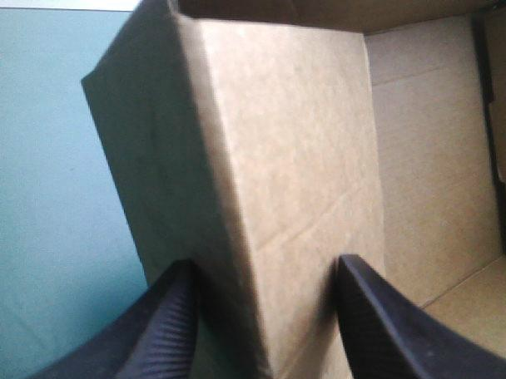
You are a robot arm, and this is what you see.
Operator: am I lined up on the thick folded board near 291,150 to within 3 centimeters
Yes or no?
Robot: No.
